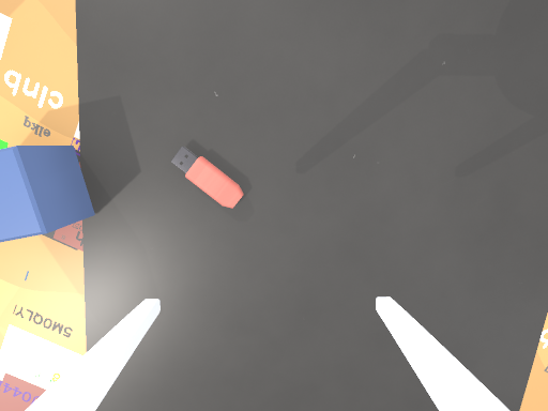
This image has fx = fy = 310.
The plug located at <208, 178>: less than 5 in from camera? no
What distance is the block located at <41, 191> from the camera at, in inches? 6.4 in
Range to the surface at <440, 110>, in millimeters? 187 mm
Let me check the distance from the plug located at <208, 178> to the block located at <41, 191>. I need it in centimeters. 8.6 cm
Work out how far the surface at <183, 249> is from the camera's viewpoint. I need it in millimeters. 208 mm
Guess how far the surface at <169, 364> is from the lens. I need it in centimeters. 22.5 cm
